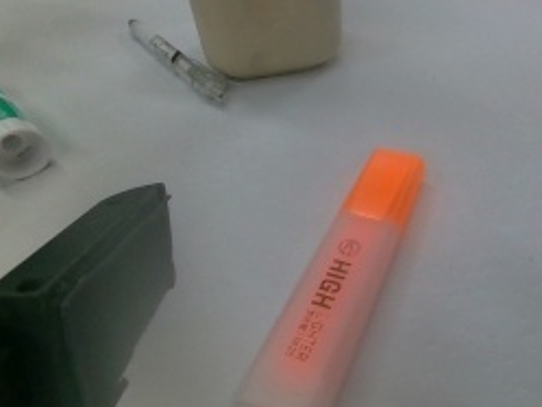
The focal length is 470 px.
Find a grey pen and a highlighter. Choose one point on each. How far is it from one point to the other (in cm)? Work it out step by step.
Grey pen: at (210, 83), depth ≈ 26.2 cm
Highlighter: at (297, 375), depth ≈ 12.7 cm
Offset in the image plane ≈ 11.9 cm
Depth offset = 26.2 - 12.7 = 13.5 cm
Total distance = sqrt(offset in the image plane^2 + depth offset^2) = sqrt(11.9^2 + 13.5^2) = 18.0 cm
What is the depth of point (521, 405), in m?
0.129
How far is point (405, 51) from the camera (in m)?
0.294
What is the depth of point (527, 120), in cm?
23.0
